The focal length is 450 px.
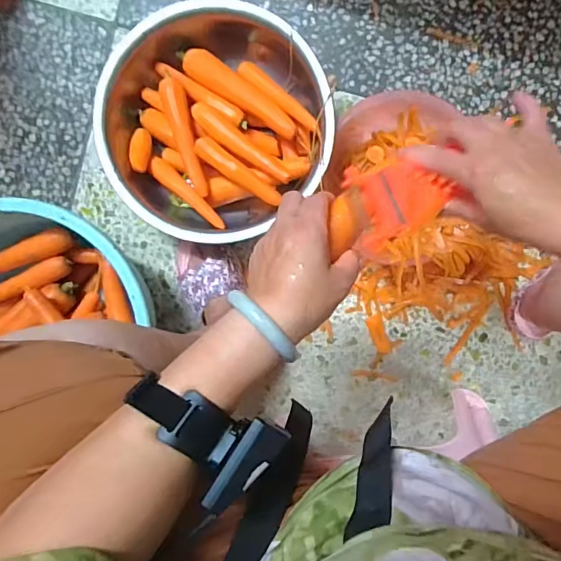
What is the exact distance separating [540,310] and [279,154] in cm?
48.7

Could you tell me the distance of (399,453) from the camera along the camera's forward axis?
0.397 m

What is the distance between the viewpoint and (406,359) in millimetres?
742

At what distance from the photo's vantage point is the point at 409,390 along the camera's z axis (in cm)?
73.7

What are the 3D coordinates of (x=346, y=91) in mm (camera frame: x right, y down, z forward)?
(116, -319, 731)

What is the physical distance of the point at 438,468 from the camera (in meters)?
0.377

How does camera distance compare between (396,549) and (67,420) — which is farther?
(67,420)

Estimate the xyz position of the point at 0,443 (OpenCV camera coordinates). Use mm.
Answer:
(-182, 108, 335)

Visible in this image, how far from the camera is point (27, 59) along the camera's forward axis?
792 millimetres

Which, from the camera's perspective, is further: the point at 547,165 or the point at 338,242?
the point at 338,242

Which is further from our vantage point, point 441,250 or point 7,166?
point 7,166

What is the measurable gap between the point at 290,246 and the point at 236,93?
1.444ft

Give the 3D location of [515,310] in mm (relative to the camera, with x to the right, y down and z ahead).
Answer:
(396, 48, 700)

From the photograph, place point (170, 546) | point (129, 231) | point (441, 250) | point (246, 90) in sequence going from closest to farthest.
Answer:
1. point (170, 546)
2. point (441, 250)
3. point (246, 90)
4. point (129, 231)

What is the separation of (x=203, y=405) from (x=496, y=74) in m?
0.699

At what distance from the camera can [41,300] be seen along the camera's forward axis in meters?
0.682

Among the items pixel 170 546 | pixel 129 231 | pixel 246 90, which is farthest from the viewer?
pixel 129 231

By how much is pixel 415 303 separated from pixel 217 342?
1.591 feet

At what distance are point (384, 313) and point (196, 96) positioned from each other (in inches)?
17.98

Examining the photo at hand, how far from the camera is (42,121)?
797 millimetres

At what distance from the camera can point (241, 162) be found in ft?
2.199

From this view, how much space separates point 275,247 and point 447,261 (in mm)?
368

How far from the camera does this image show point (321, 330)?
75.7 centimetres
